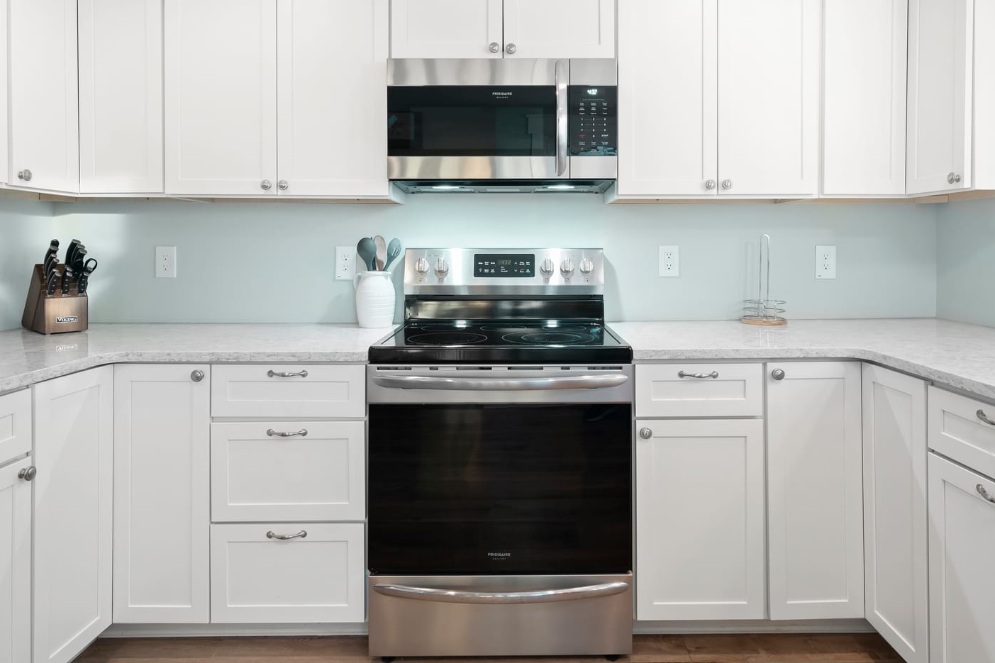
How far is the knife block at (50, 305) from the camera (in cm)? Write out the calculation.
Opposite edges: (41, 263), (41, 334)
True size ≈ 25.2 cm
Apparent size = 334 - 263 = 71 px
Focal length ≈ 600 px
Depth = focal length × true size / apparent size = 600 × 25.2 / 71 = 213.0 cm
